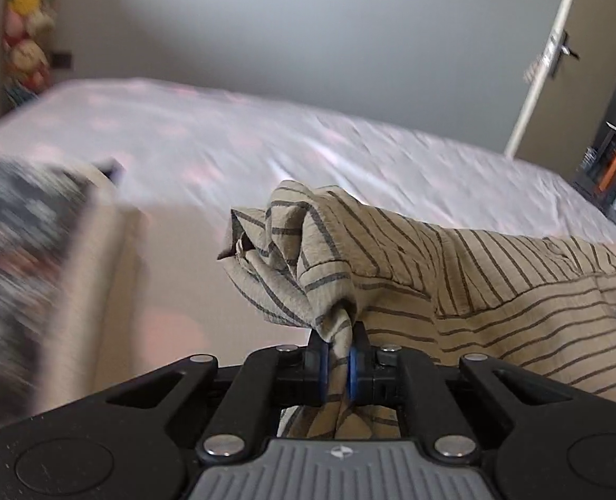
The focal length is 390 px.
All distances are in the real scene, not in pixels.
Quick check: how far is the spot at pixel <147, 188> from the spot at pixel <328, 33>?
1443 mm

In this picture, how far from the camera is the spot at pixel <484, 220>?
727 mm

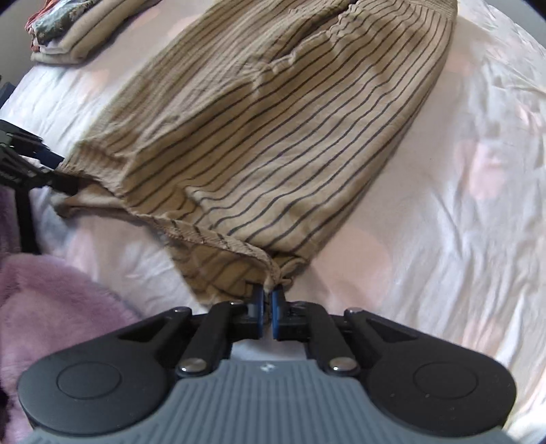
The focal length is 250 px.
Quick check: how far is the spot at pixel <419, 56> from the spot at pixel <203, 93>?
250 mm

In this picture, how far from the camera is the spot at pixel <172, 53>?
248 mm

